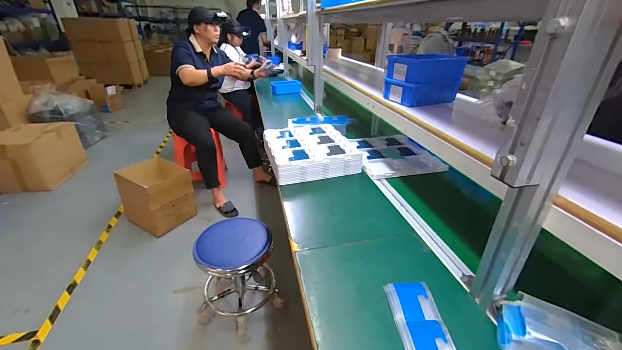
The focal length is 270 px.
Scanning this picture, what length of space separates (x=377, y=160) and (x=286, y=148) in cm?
31.7

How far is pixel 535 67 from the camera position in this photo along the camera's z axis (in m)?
0.309

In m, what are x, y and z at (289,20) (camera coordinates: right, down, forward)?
(-0.171, -1.204, 2.140)

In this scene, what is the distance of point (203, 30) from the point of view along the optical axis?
5.512 ft

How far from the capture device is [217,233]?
3.581ft

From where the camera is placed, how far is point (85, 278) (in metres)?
1.337

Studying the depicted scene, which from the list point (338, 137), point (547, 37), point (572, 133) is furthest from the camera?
point (338, 137)

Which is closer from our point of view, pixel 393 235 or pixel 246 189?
pixel 393 235

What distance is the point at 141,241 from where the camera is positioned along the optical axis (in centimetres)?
153.6

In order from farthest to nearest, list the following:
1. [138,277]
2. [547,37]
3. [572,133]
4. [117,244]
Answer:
[117,244] > [138,277] > [572,133] > [547,37]

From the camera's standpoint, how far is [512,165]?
13.65 inches

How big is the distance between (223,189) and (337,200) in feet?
4.864

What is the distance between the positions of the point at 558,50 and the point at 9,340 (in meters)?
1.869

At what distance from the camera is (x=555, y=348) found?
0.374 m

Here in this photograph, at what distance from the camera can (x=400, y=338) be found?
0.433 meters

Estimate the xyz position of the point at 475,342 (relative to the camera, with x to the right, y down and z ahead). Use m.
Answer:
(0.256, 0.261, 0.428)

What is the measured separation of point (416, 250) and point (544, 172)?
1.000 feet

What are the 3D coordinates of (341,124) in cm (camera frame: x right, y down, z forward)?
(12.9, -21.5, 117.0)

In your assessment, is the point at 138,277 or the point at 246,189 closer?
the point at 138,277

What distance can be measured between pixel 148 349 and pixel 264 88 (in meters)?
2.020

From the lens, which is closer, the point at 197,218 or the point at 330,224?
the point at 330,224

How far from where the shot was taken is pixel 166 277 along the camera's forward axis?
4.499 ft

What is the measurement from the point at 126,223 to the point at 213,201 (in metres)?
0.520
